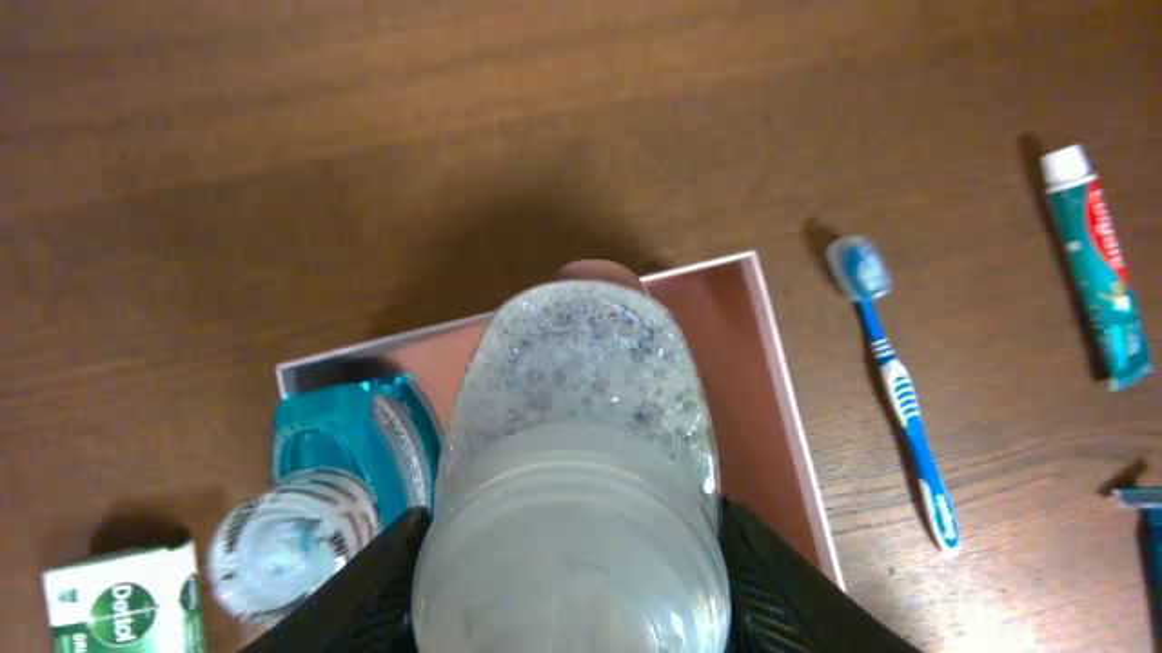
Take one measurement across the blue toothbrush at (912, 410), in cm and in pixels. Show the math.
Actual size ≈ 18.1 cm
Opposite edges: (847, 238), (960, 536)
Size in the image = √((960 − 847)² + (536 − 238)²) = 319 px
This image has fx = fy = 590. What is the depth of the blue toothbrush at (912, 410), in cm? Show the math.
Depth = focal length × actual size / size in the image = 590 × 18.1 / 319 = 33.5 cm
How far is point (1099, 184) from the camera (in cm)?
36.0
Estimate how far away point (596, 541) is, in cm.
7.1
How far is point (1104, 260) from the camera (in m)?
0.337
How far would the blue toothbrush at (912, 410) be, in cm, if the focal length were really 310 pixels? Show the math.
Depth = focal length × actual size / size in the image = 310 × 18.1 / 319 = 17.6 cm
